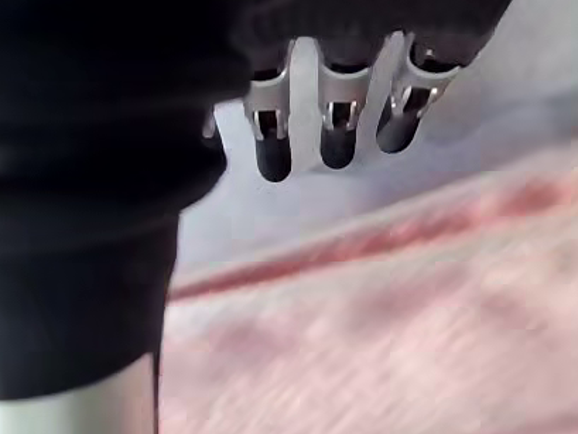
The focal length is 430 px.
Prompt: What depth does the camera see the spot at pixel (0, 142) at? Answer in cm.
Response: 4.9 centimeters

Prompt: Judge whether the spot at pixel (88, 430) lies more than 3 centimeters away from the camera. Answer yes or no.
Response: yes

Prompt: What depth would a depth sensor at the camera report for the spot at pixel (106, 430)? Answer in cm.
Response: 6.4 centimeters

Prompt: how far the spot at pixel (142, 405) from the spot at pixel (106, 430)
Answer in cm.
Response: 0.7 centimeters

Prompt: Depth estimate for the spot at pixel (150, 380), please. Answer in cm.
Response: 7.0 centimeters

